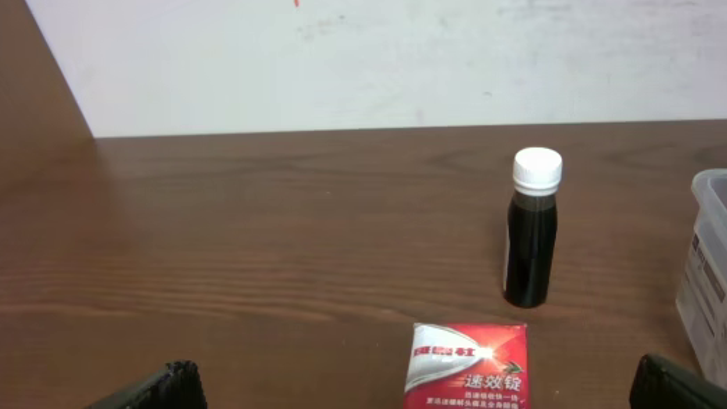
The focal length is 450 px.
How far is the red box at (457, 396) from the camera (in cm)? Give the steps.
Actual size ≈ 5.7 cm
Opposite edges: (405, 396), (530, 396)
Size in pixels = 530 - 405 = 125 px
Distance = focal length · actual size / size in pixels = 450 · 5.7 / 125 = 20.5 cm
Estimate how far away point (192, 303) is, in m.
0.356
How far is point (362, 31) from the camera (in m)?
0.533
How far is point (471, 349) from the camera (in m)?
0.228
